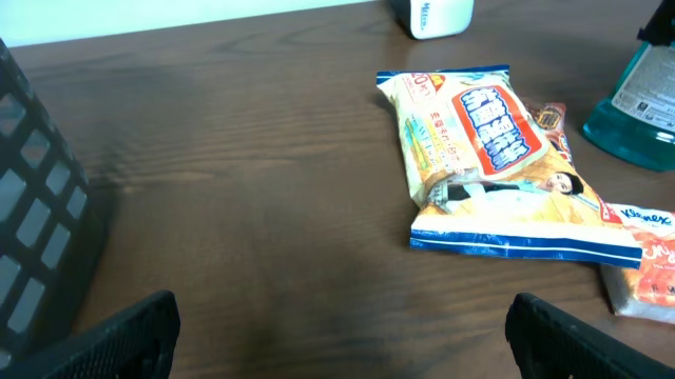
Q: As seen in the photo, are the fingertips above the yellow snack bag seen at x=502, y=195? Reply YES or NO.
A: NO
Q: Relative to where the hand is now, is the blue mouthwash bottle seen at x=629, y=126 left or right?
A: right
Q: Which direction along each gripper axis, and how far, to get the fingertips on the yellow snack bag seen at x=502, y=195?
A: right 4.0 in, down 0.9 in and forward 4.6 in
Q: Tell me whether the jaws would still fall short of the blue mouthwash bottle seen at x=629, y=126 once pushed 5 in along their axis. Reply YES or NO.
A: YES
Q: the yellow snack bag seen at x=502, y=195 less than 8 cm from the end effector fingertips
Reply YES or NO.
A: NO
